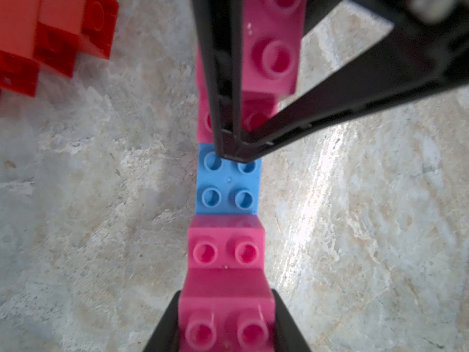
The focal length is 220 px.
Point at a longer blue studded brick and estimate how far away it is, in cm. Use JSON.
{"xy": [227, 179], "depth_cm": 10.6}
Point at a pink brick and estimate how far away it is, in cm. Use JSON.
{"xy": [227, 301], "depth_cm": 7.3}
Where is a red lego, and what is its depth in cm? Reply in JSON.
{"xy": [79, 5], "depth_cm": 10.3}
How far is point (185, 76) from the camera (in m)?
0.140
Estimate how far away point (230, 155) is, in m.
0.089
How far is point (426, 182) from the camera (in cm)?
15.7
